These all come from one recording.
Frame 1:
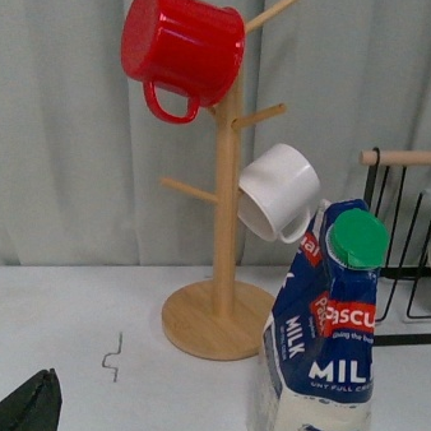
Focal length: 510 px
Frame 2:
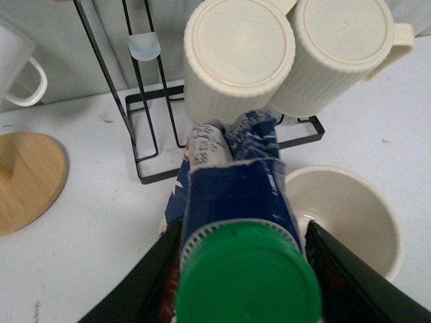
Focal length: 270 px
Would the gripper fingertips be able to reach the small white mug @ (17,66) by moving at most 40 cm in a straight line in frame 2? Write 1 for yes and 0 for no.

1

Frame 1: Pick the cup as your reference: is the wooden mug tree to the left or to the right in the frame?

left

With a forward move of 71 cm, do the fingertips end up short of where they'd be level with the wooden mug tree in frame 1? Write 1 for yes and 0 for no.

0

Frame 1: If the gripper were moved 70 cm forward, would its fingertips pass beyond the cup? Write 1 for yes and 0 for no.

1

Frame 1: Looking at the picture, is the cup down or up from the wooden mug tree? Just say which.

up

